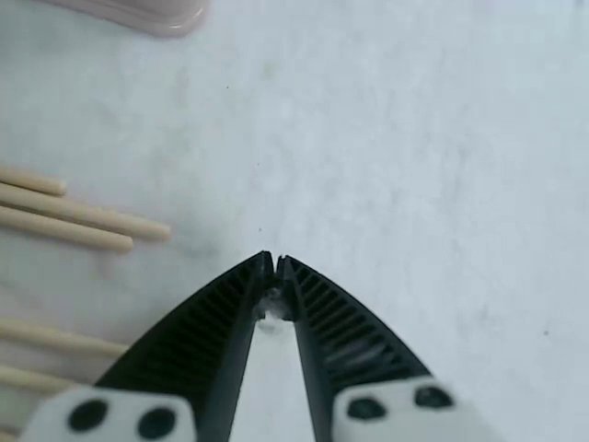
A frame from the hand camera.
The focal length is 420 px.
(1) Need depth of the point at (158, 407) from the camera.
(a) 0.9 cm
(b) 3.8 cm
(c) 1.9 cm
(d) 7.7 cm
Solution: d
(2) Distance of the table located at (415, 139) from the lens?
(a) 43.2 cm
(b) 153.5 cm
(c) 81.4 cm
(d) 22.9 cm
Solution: d
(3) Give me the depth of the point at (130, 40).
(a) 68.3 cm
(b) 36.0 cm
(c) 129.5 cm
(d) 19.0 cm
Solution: d
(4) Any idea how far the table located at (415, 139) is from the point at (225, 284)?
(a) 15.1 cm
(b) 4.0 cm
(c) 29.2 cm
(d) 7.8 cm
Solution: a
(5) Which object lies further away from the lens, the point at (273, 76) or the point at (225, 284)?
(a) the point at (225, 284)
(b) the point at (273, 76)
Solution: b
